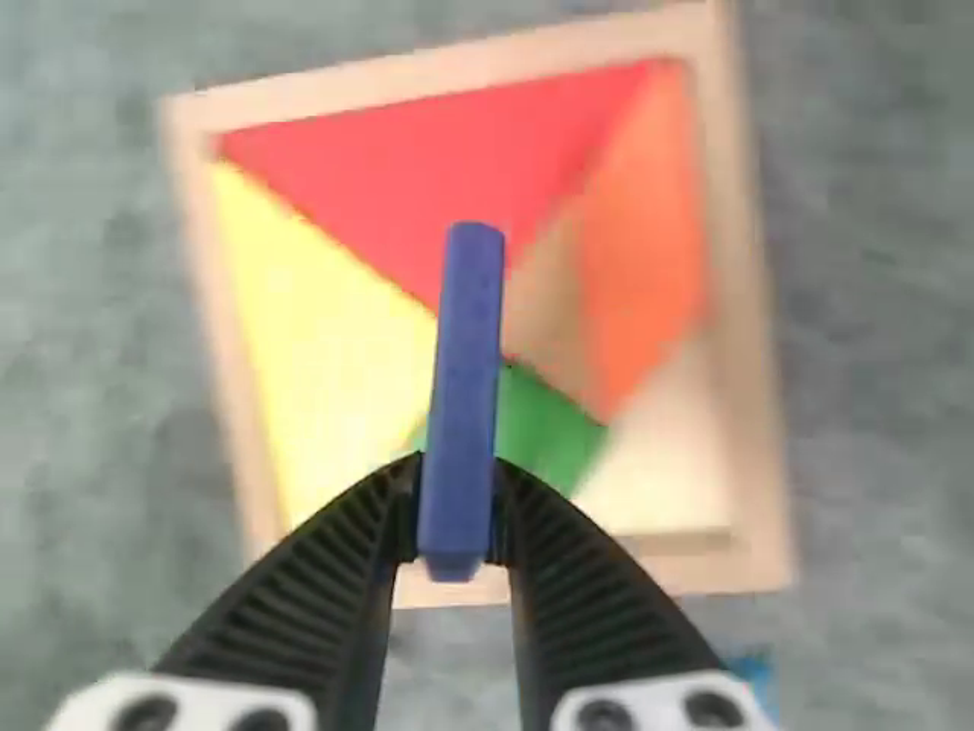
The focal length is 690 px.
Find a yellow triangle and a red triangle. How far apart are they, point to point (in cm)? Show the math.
Yellow triangle: pixel (340, 343), depth ~ 16.2 cm
Red triangle: pixel (384, 175), depth ~ 15.6 cm
Difference in the image plane ~ 3.9 cm
Depth difference = 16.2 - 15.6 = 0.6 cm
Total distance = sqrt(difference in the image plane**2 + depth difference**2) = sqrt(3.9**2 + 0.6**2) = 3.9 cm
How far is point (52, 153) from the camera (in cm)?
17.2
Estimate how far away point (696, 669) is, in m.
0.081
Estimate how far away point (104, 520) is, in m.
0.186
